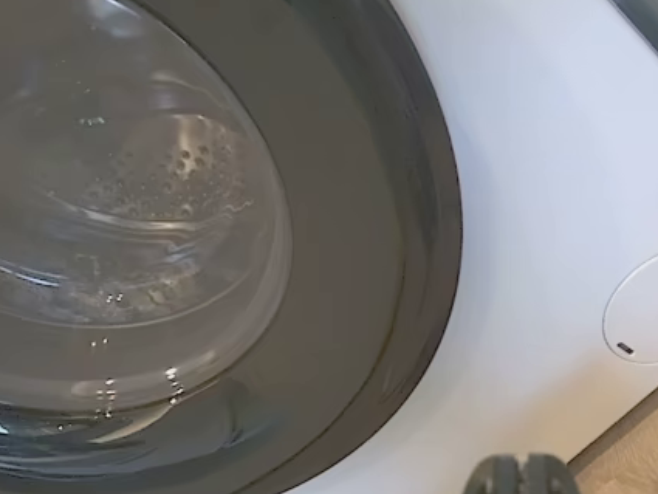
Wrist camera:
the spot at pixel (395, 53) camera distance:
40 centimetres
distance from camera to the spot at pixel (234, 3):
41 centimetres
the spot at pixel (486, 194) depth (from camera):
49 centimetres
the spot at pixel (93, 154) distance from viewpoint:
50 centimetres
